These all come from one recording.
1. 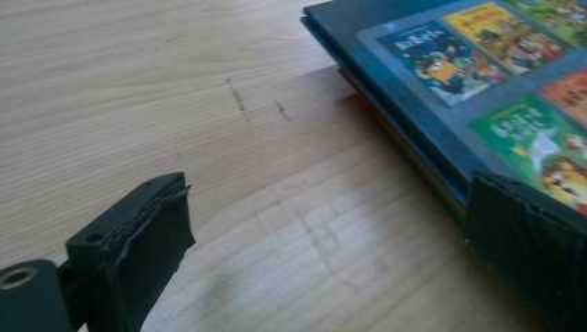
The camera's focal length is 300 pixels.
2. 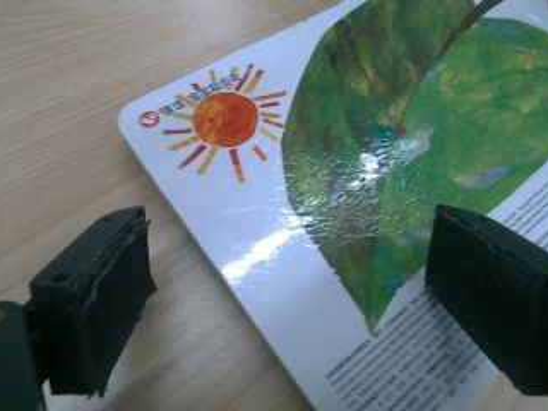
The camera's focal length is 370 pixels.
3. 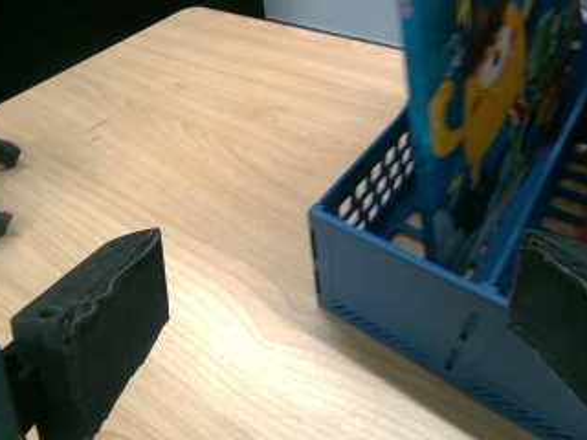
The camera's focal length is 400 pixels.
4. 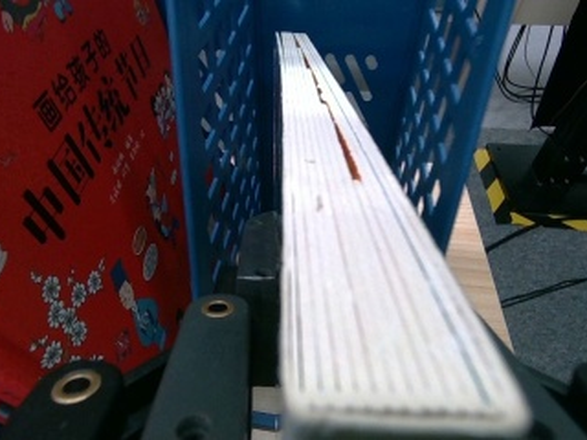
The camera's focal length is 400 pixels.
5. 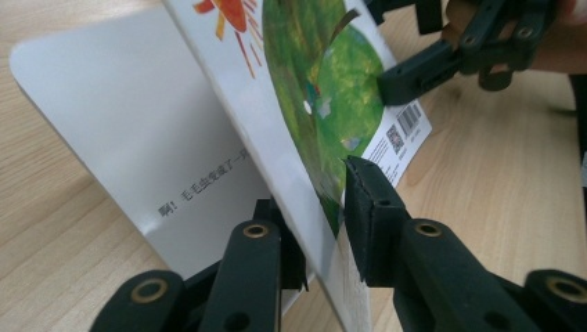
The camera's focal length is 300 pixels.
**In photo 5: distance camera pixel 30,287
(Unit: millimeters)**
About 110 millimetres

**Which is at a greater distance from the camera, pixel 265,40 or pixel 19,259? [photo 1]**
Pixel 265,40

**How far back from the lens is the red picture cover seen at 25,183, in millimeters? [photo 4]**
About 97 millimetres

